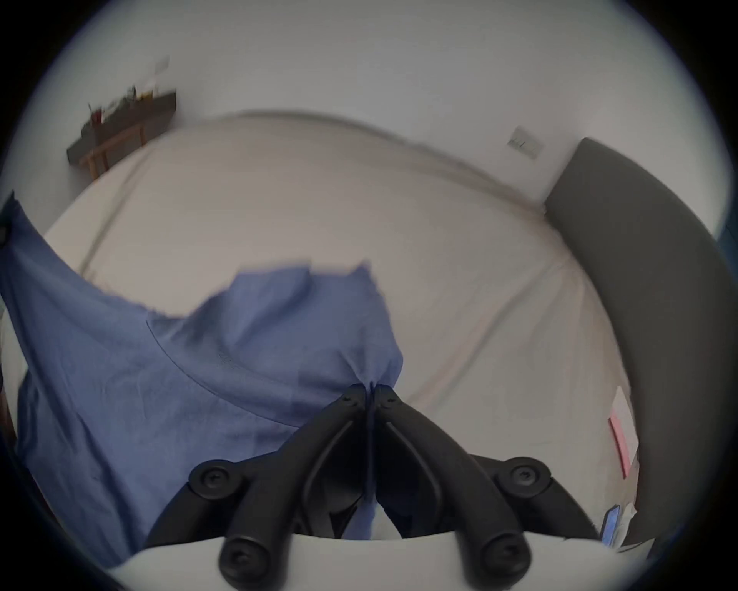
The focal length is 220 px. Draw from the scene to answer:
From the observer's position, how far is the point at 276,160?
0.45 metres

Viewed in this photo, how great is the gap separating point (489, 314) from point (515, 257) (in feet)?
0.75

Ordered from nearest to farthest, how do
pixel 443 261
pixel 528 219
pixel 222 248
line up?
pixel 222 248
pixel 443 261
pixel 528 219

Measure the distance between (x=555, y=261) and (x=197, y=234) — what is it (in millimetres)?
859

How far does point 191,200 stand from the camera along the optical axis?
11.98 inches

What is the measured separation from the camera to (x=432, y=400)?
20.5 cm

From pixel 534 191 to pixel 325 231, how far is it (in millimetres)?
1204

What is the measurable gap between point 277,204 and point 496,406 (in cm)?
44.0

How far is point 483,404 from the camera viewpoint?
21.1 cm

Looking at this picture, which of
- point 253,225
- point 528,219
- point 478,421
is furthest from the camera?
point 528,219

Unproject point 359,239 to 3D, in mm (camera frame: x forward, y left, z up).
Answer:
(322, 13, 85)

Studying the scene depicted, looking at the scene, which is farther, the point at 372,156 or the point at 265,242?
the point at 372,156

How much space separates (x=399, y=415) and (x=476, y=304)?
0.877ft

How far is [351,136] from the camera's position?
0.70m

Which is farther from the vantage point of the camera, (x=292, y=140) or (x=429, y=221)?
(x=292, y=140)

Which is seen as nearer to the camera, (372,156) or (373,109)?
(372,156)

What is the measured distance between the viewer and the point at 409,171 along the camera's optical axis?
0.56 metres

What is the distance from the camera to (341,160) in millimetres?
508

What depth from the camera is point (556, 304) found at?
14.37 inches

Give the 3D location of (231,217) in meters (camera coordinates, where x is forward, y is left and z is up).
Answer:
(0.296, 0.222, 0.128)

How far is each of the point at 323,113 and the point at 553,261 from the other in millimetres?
1126

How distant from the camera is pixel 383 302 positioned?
0.25 metres

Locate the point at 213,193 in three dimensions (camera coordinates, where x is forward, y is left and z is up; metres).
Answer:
(0.326, 0.302, 0.199)
